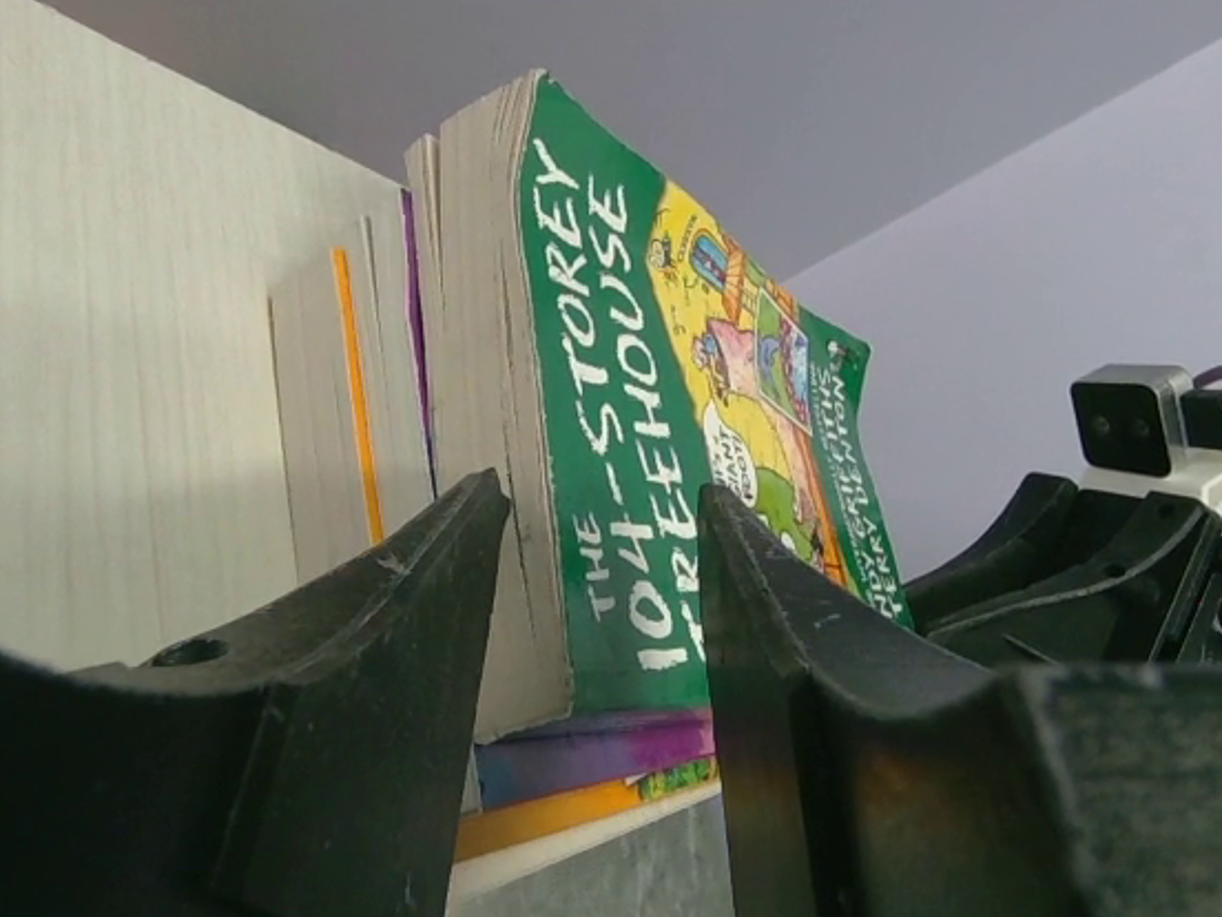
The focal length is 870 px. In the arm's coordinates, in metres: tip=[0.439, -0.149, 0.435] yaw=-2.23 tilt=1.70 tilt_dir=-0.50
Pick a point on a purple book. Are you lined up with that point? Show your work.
Purple book: at (519, 769)
Going straight down, the gripper lands at: (571, 515)
Error right in the picture ≈ 0.022 m, ignoring height (the point only appears left of the landing spot because of the viewpoint)
Error up in the picture ≈ -0.027 m
Picture right, in the arm's axes = (cos(yaw), sin(yaw)) = (cos(-2.23), sin(-2.23)) = (-0.612, -0.790)
Picture up, in the arm's axes = (-sin(yaw), cos(yaw)) = (0.790, -0.612)
Move = error right * picture right + error up * picture up = 0.022 * (-0.612, -0.790) + (-0.027) * (0.790, -0.612) = (-0.035, -0.001) m
Target = tip + move = (0.439, -0.149) + (-0.035, -0.001) = (0.404, -0.150) m
Length of the move = sqrt((-0.035)^2 + (-0.001)^2) = 0.035 m
Lined up (within 0.02 m)? 0.035 >= 0.02, so no
